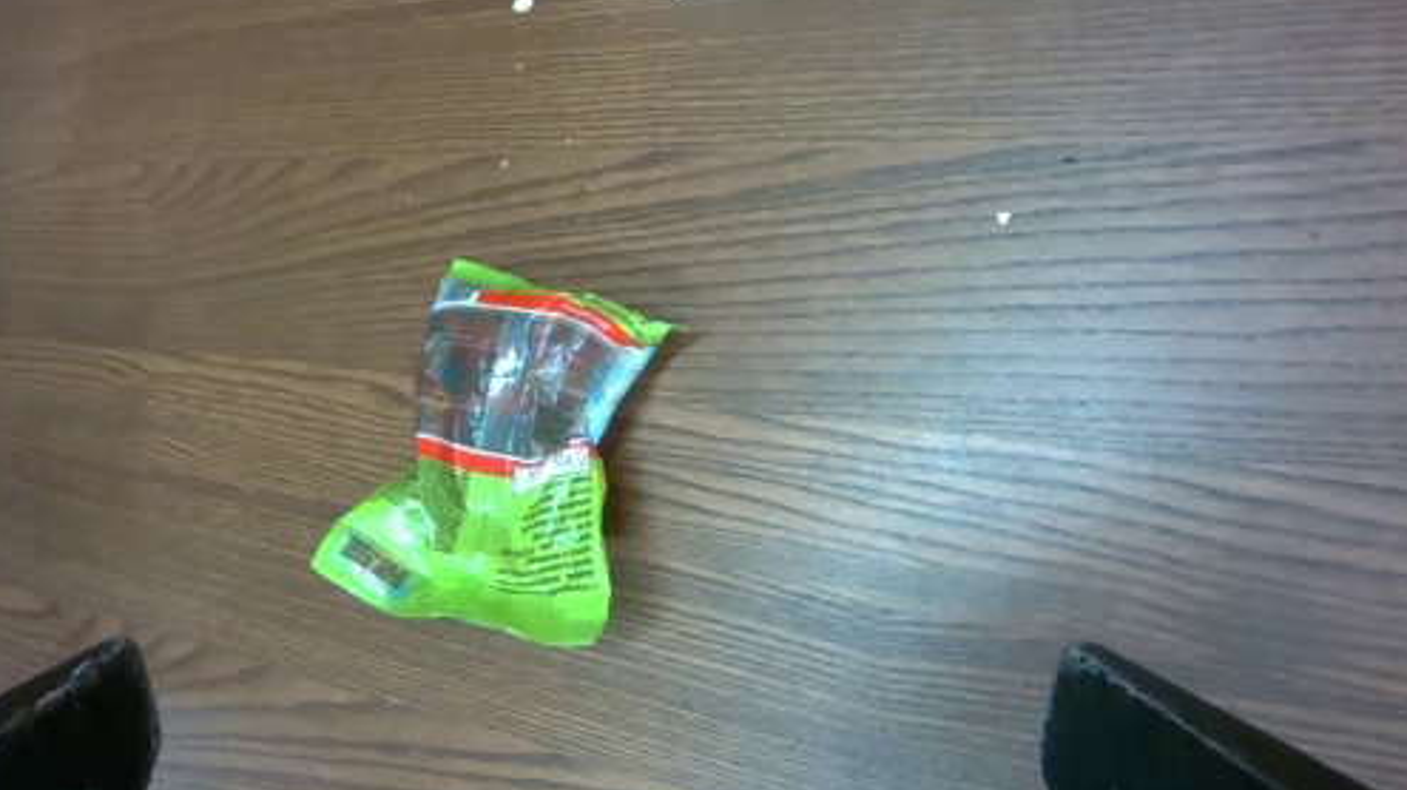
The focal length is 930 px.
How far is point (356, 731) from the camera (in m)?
0.467
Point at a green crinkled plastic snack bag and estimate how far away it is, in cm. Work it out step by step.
Location: (467, 544)
Edge pixels: (452, 615), (542, 289)
Size in pixels = sqrt((542 - 452)^2 + (615 - 289)^2) = 338 px
True size: about 14.9 cm
Distance from the camera = focal length * true size / size in pixels = 930 * 14.9 / 338 = 41.0 cm
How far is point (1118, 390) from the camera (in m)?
0.346
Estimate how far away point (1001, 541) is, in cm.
35.4
